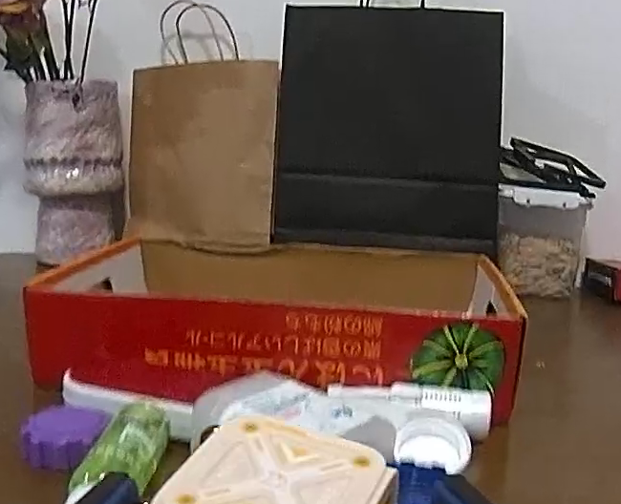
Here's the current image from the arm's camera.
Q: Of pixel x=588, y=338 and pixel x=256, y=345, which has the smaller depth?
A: pixel x=256, y=345
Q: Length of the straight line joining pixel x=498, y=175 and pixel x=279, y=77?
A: About 11.4 in.
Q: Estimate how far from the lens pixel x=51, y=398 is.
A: About 17.7 in.
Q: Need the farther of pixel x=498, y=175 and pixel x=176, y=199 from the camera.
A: Looks like pixel x=176, y=199.
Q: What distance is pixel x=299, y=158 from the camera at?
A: About 32.2 in from the camera.
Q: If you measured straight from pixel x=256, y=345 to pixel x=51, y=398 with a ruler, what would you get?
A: ~5.8 in
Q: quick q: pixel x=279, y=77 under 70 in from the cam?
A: yes
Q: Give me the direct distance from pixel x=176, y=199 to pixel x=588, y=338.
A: They're about 20.7 in apart.
